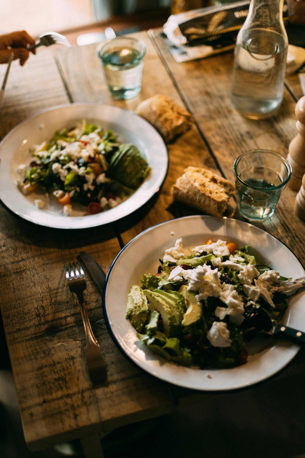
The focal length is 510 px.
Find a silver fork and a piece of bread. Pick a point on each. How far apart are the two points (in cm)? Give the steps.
Silver fork: pixel (90, 340), depth ≈ 62.0 cm
Piece of bread: pixel (203, 190), depth ≈ 72.7 cm
Gap across the image ≈ 24.0 cm
Depth gap = 72.7 − 62.0 = 10.7 cm
Distance = √(gap across the image² + depth gap²) = √(24.0² + 10.7²) = 26.3 cm
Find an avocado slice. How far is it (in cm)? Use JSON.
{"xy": [136, 308], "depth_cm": 62.6}
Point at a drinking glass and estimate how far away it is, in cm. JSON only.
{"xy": [259, 182], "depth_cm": 75.3}
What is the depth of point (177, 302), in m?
0.617
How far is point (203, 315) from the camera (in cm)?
60.6
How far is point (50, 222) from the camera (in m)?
0.730
